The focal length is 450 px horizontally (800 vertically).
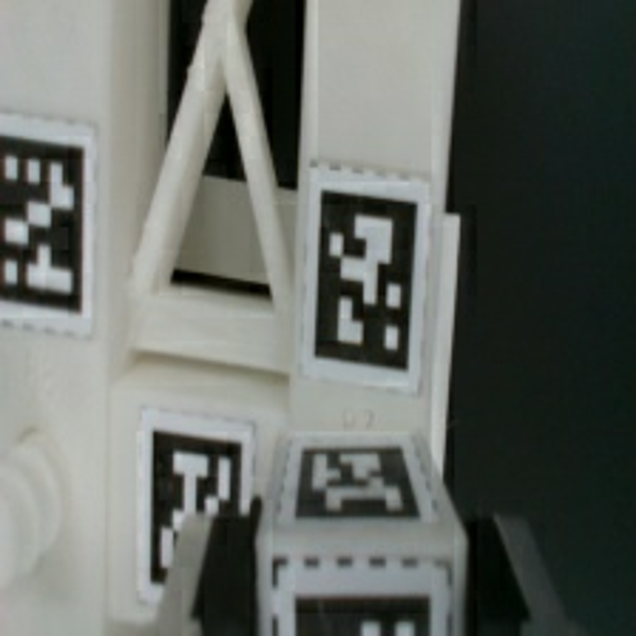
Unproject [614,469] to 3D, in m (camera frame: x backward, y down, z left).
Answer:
(-0.187, 0.037, -0.122)

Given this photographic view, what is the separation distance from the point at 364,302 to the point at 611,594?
164 mm

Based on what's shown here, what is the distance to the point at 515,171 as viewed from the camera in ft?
0.590

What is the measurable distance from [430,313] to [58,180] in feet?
0.275

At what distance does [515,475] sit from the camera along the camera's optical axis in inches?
7.44

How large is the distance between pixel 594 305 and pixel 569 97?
4.8cm

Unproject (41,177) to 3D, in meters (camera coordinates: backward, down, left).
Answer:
(-0.100, -0.017, 0.062)

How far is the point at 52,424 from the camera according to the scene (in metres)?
0.103

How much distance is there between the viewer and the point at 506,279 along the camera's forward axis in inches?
7.20

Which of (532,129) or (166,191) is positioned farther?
(532,129)

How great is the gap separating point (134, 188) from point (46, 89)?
21 mm

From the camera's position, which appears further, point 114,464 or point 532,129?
point 532,129

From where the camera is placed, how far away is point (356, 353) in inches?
3.89

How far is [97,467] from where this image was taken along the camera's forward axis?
103 mm

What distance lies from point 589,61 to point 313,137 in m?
0.137

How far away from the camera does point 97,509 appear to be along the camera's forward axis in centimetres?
10.4

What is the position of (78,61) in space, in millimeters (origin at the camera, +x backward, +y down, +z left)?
(-98, -31, 53)

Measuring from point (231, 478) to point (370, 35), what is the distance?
0.205 ft

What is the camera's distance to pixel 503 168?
18.0cm

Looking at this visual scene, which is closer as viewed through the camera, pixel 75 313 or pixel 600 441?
pixel 75 313

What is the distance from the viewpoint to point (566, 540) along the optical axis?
0.626 feet
